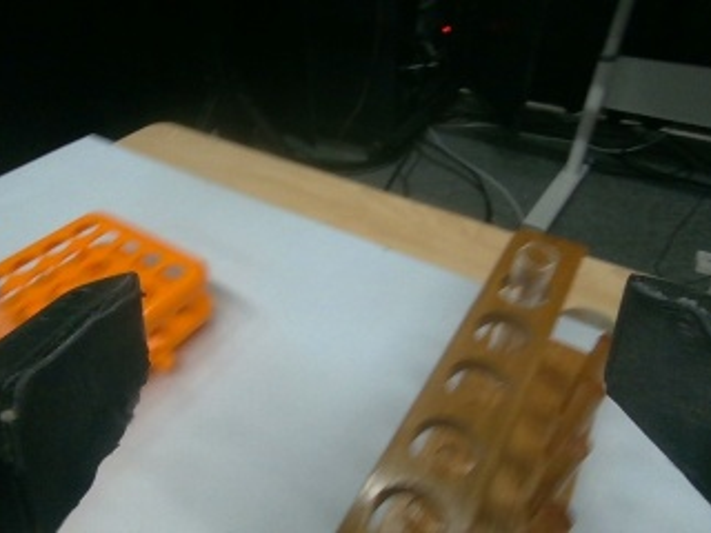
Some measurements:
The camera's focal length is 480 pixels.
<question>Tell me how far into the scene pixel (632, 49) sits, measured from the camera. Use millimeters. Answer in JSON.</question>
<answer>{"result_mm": 1568}</answer>
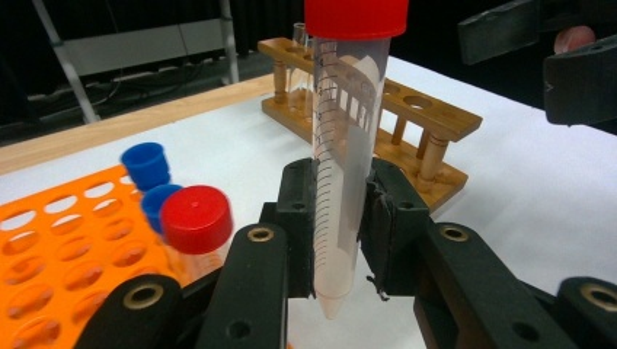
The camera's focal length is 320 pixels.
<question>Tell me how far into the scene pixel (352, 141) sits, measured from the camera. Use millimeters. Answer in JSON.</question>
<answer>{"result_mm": 70}</answer>
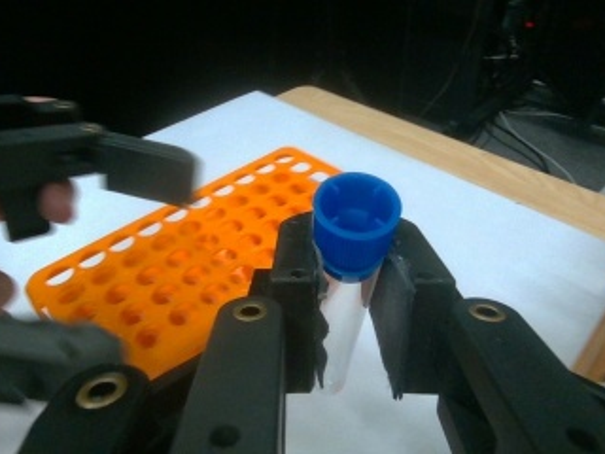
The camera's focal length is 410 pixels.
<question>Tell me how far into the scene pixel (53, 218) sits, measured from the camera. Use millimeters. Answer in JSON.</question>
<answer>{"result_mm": 165}</answer>
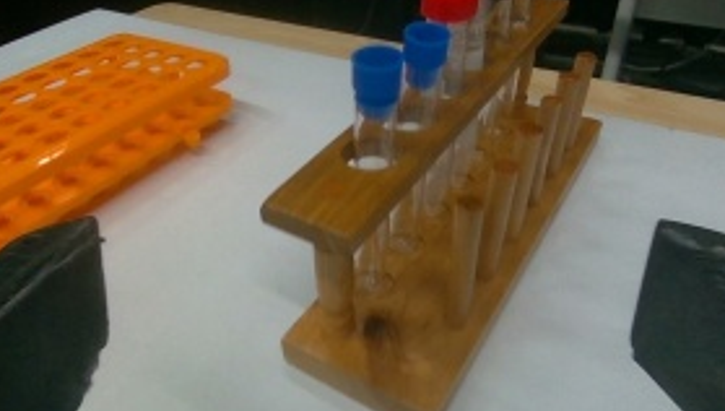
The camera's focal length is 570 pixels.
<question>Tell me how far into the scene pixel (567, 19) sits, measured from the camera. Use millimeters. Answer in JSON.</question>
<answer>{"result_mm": 2122}</answer>
